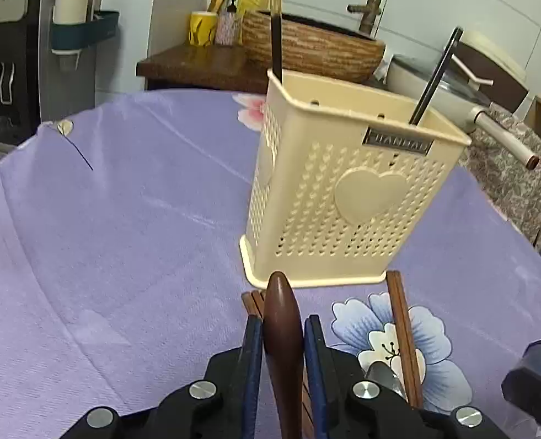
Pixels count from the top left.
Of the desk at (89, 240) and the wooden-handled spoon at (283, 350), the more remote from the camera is the desk.
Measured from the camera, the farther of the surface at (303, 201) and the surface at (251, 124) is the surface at (251, 124).
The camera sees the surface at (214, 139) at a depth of 439 mm.
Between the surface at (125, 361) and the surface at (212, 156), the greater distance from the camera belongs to the surface at (212, 156).
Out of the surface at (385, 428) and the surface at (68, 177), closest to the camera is the surface at (385, 428).
